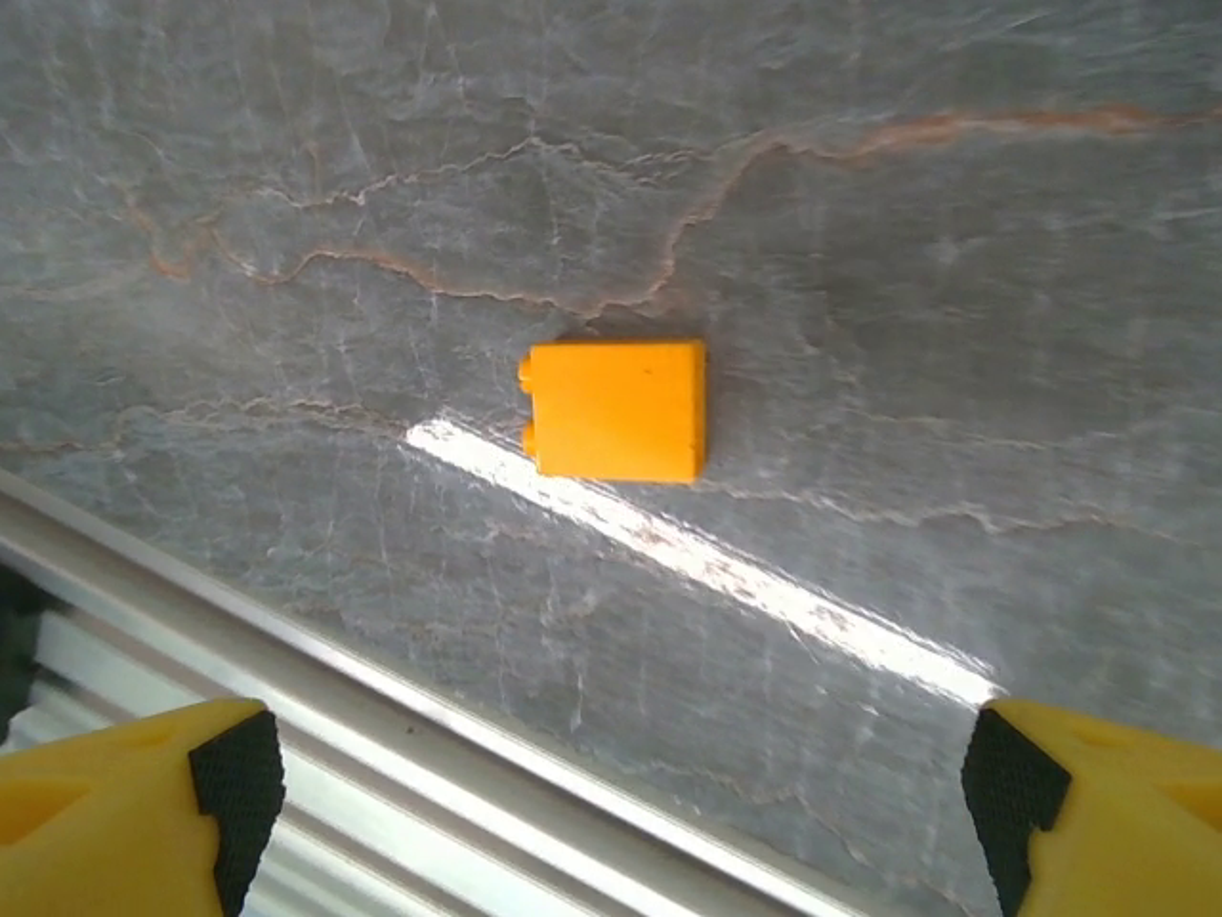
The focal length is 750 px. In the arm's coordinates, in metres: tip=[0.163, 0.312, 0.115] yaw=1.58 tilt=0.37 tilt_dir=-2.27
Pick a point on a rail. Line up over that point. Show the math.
Rail: pixel (289, 631)
Spot straight below the gripper: (733, 515)
Offset right in the image ~ -0.134 m
Offset up in the image ~ -0.048 m
Image right, in the arm's axes = (cos(yaw), sin(yaw)) = (cos(1.58), sin(1.58)) = (-0.009, 1.000)
Image up, in the arm's axes = (-sin(yaw), cos(yaw)) = (-1.000, -0.009)
Move = offset right * image right + offset up * image up = -0.134 * (-0.009, 1.000) + (-0.048) * (-1.000, -0.009) = (0.049, -0.134) m
New position = tip + move = (0.163, 0.312) + (0.049, -0.134) = (0.212, 0.178) m
Length of the move = sqrt(0.049**2 + (-0.134)**2) = 0.143 m
Lined up before the move (within 0.02 m)? 0.143 >= 0.02, so no
